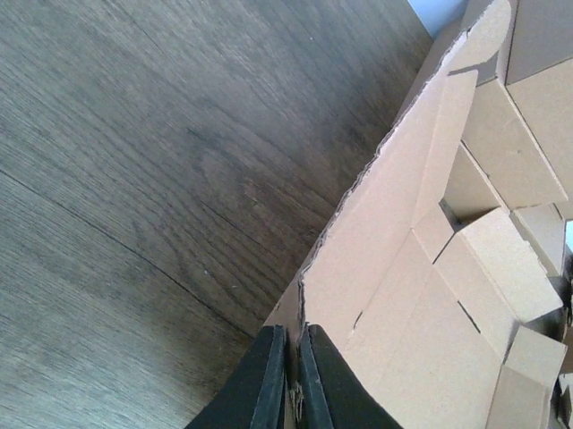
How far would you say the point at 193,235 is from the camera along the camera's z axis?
0.827 ft

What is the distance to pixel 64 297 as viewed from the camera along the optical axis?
7.84 inches

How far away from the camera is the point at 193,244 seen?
0.25 metres

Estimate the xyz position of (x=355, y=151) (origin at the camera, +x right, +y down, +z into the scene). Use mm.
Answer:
(70, -71, 376)

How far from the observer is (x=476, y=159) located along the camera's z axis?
40.1 centimetres

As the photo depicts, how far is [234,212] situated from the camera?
0.902ft

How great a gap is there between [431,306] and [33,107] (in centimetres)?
40.4

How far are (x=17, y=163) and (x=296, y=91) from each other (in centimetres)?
23.4

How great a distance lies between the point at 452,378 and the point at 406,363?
9.1 centimetres

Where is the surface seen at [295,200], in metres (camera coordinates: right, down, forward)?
(0.004, -0.015, 0.314)

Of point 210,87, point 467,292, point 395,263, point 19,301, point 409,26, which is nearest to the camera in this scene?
point 19,301

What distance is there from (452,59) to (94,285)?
9.25 inches

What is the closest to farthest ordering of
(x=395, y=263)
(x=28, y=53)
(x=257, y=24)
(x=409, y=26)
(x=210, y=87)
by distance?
(x=28, y=53) → (x=210, y=87) → (x=257, y=24) → (x=395, y=263) → (x=409, y=26)

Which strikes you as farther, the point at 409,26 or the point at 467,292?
the point at 409,26

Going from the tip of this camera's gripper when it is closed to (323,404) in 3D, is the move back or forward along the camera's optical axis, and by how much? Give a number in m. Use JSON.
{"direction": "back", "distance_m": 0.037}

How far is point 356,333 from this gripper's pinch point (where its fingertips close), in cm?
23.9

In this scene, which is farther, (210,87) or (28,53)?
(210,87)

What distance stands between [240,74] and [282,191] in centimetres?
10.8

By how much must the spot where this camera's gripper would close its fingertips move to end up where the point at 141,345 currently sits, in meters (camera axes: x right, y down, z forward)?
(-0.094, 0.046, 0.124)

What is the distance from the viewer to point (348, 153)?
36.9cm

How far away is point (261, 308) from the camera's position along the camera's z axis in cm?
27.4

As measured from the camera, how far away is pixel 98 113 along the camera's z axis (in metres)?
0.23

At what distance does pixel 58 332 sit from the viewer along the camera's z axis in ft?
0.64

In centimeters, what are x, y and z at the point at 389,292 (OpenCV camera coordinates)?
(10.1, 7.7, 35.8)

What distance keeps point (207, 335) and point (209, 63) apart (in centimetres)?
21.4

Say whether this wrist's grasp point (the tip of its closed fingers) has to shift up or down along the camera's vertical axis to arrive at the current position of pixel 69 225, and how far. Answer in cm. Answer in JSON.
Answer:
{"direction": "up", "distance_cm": 3.0}

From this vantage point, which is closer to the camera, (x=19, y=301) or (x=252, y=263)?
(x=19, y=301)
